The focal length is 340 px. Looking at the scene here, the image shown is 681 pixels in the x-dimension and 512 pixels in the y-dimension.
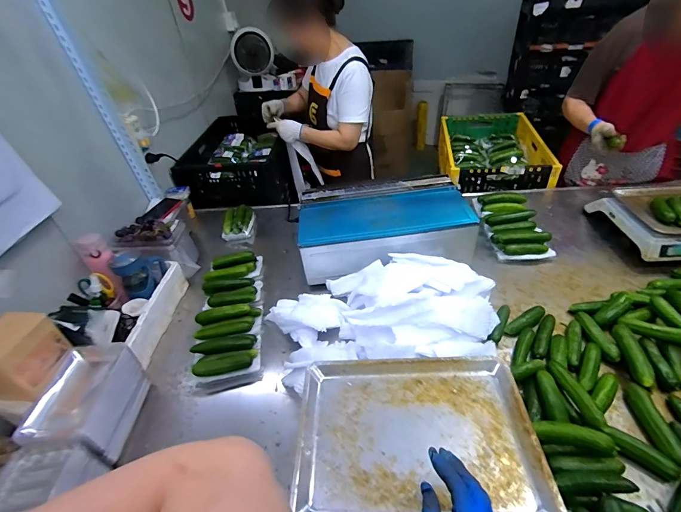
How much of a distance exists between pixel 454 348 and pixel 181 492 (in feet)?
2.218

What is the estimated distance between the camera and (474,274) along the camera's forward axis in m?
0.847

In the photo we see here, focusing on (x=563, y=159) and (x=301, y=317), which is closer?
(x=301, y=317)

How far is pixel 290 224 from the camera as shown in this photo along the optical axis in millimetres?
1305

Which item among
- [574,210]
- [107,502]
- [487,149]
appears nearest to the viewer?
[107,502]

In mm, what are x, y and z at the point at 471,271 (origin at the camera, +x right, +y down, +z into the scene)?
(326, 40, 853)

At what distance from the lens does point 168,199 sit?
1.278 meters

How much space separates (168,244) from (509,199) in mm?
1158

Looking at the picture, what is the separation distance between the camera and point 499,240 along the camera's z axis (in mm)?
1044

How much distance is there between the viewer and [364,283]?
0.871 meters

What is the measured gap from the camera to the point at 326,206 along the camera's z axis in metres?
1.048

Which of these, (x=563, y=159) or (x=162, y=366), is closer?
(x=162, y=366)

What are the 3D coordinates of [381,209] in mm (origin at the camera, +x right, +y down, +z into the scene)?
(125, -142, 1046)

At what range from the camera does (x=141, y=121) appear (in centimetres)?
114.5

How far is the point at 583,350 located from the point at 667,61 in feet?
3.097

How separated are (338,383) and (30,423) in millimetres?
560

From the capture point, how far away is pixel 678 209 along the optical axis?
0.961 metres

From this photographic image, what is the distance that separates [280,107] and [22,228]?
43.26 inches

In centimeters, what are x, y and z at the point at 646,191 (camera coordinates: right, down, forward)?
(98.4, -20.9, 109.8)

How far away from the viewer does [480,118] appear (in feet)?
6.175

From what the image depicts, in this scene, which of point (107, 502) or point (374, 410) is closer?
point (107, 502)

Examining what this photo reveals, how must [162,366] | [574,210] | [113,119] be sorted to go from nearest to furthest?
[162,366], [113,119], [574,210]

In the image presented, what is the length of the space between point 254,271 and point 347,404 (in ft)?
2.032
